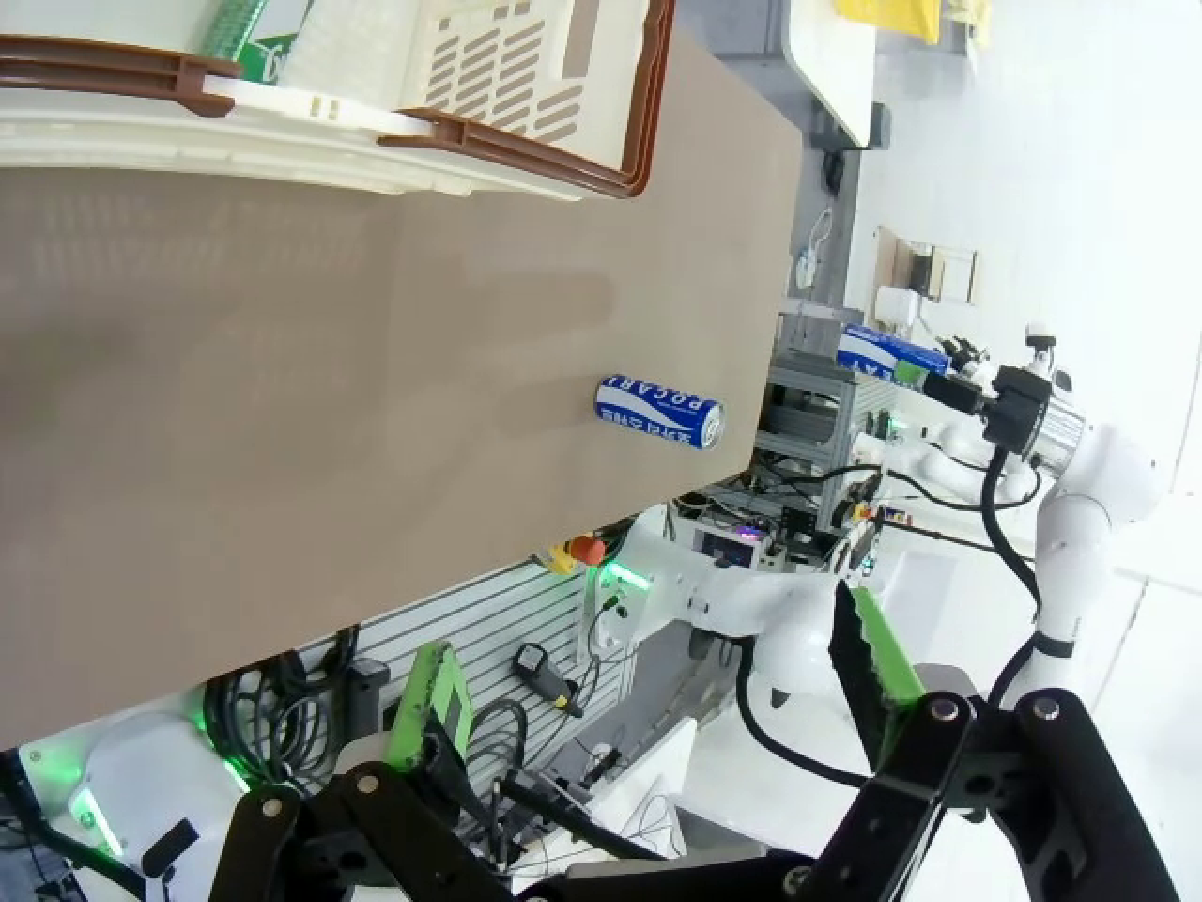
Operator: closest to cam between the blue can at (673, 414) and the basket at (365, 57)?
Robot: I'd say the basket.
